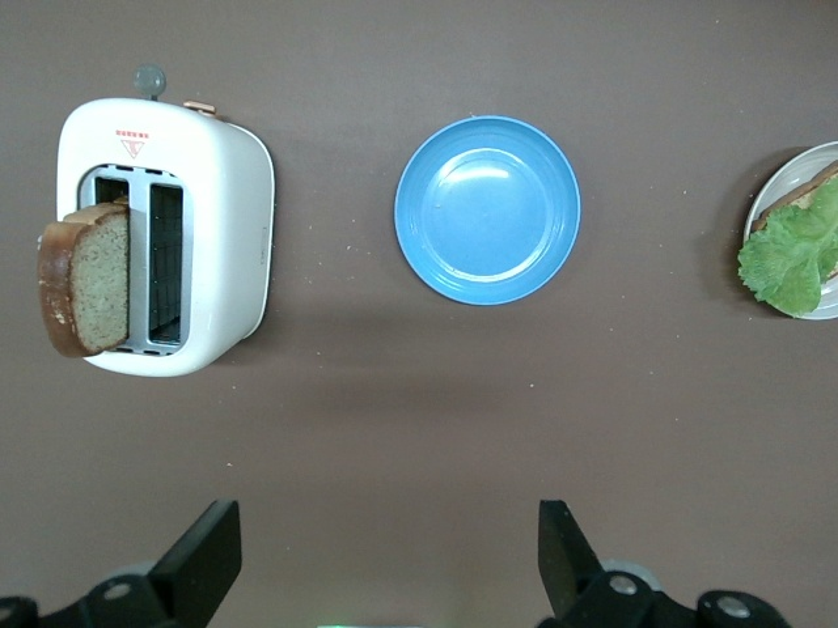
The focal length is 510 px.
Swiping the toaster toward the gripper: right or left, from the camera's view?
right
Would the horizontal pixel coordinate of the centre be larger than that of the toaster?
yes
